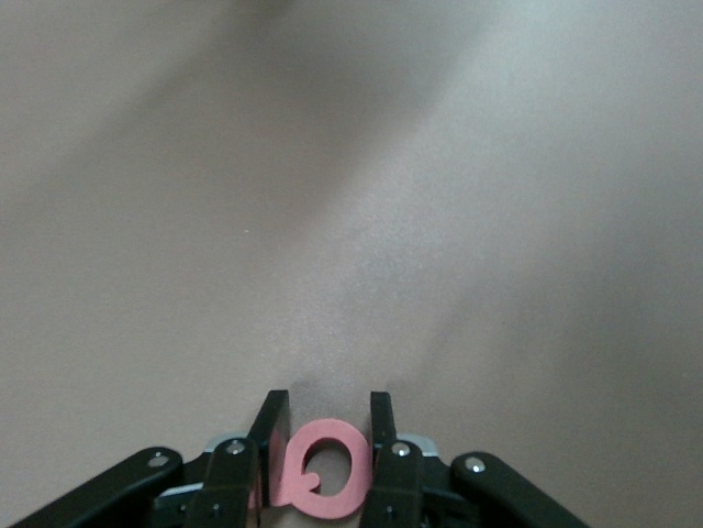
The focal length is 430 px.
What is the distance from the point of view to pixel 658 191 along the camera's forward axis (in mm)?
233

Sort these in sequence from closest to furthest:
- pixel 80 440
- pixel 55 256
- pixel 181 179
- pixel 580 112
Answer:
pixel 80 440 < pixel 55 256 < pixel 181 179 < pixel 580 112

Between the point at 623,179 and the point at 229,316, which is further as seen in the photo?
the point at 623,179

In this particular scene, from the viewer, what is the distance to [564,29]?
290 millimetres

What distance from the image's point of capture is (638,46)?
0.288 m

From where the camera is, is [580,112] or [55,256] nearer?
[55,256]

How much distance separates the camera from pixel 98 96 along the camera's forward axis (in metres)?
0.231

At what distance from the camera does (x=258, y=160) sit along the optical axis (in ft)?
0.725

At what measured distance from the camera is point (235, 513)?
85 millimetres

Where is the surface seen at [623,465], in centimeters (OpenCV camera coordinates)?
(10.8, 7.9, 17.0)

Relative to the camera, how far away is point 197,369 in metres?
0.173

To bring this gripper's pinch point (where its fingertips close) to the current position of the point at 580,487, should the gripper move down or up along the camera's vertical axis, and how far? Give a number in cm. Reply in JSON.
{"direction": "down", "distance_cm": 2.3}

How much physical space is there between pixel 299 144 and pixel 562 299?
0.154 m

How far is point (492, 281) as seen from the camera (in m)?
0.201

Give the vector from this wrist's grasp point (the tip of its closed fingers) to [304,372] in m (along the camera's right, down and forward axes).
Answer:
(-0.010, -0.019, 0.012)

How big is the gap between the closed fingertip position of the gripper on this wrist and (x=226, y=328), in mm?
60

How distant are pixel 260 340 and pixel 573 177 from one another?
0.187 meters

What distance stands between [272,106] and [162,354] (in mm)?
145

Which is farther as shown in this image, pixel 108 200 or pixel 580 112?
pixel 580 112

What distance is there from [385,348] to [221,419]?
72mm

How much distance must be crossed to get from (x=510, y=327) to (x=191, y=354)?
139mm

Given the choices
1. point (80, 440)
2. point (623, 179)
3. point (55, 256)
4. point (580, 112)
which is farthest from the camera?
point (580, 112)

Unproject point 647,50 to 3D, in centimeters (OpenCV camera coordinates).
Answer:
(19.8, -14.8, 28.6)

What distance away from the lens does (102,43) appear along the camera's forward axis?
249 millimetres

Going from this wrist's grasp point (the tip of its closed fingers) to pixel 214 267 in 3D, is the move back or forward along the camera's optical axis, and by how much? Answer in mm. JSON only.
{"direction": "forward", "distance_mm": 29}

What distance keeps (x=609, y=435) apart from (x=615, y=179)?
138 mm

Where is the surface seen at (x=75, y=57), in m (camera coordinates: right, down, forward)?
(-0.160, -0.121, 0.242)
